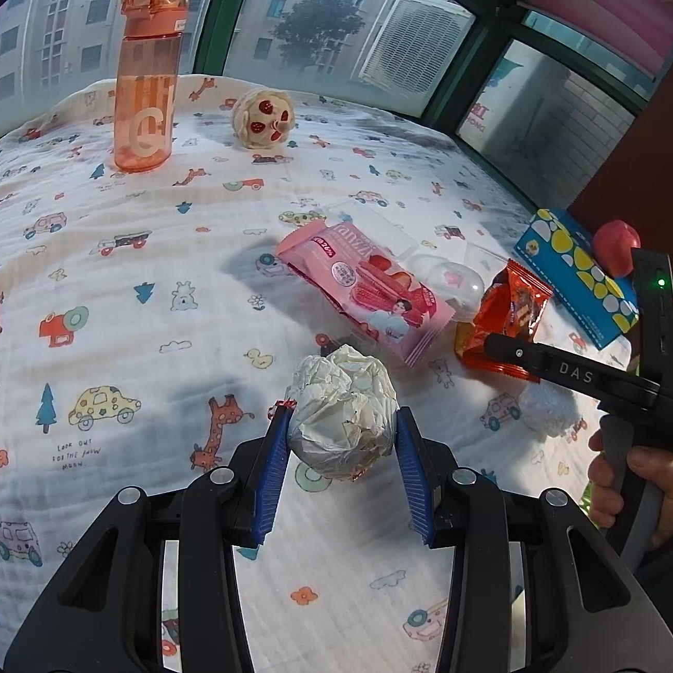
Question: In an unmirrored copy of the camera image, which side of the pink packet at pixel column 366, row 286 would the small plush toy at pixel column 262, row 113 appear on: left or right?
A: right
B: left
Answer: B

Question: Seen from the camera, in which direction would pushing the small plush toy at pixel column 262, row 113 sideways first bring it nearer to the orange bottle at pixel column 150, row 125: right or left?
A: right
B: left
Answer: B

Question: If the pink packet at pixel column 366, row 286 started tipping sideways toward the orange bottle at pixel column 150, row 125, which side of the pink packet at pixel column 366, row 286, left or right as the camera sees it, would need a brace?
A: left
B: right
Answer: A

